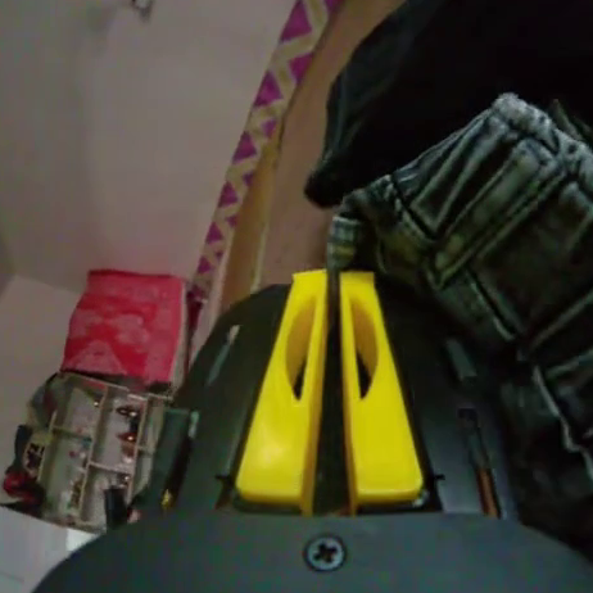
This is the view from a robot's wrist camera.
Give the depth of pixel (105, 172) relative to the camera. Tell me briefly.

Somewhere near 2.76 metres.

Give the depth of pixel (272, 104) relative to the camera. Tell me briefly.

Somewhere near 2.27 metres.

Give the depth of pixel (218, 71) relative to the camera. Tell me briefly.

Somewhere near 2.10 metres.

